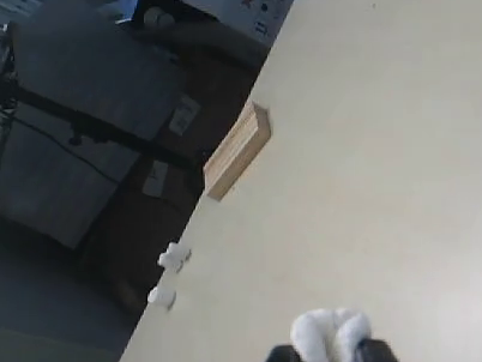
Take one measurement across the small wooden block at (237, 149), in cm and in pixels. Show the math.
Physical size ≈ 11.9 cm
Opposite edges: (208, 194), (264, 110)
Size in pixels = √((264 - 208)² + (194 - 110)²) = 101 px
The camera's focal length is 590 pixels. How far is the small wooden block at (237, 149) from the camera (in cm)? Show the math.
Distance = focal length · physical size / size in pixels = 590 · 11.9 / 101 = 69.5 cm
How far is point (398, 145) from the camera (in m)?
0.460
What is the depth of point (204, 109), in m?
1.700
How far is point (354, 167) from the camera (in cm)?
50.0
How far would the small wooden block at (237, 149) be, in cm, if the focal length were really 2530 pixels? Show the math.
Distance = focal length · physical size / size in pixels = 2530 · 11.9 / 101 = 298.1 cm
